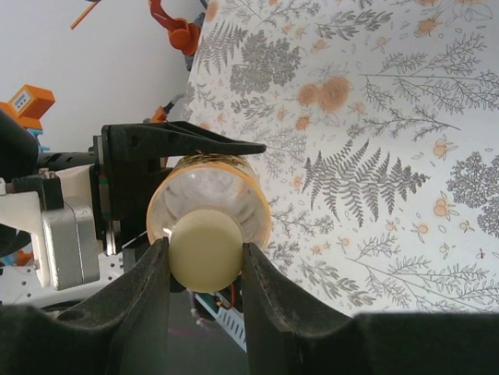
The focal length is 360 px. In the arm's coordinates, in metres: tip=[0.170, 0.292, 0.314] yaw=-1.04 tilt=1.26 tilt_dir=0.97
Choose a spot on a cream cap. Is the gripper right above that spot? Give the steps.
Cream cap: at (206, 247)
Spot straight below the gripper: (476, 257)
Offset right in the image ~ 0.010 m, after correcting for the viewing angle (in raw pixels, the point is left of the landing spot)
Offset up in the image ~ -0.001 m
Image right, in the arm's axes = (cos(yaw), sin(yaw)) = (cos(-1.04), sin(-1.04)) = (0.506, -0.862)
Image up, in the arm's axes = (-sin(yaw), cos(yaw)) = (0.862, 0.506)
Move = offset right * image right + offset up * image up = 0.010 * (0.506, -0.862) + (-0.001) * (0.862, 0.506) = (0.004, -0.009) m
Goal = tip + move = (0.170, 0.292) + (0.004, -0.009) = (0.174, 0.283) m
Distance to move = sqrt(0.004**2 + (-0.009)**2) = 0.010 m
Lined up (within 0.02 m)? 0.010 < 0.02, so yes
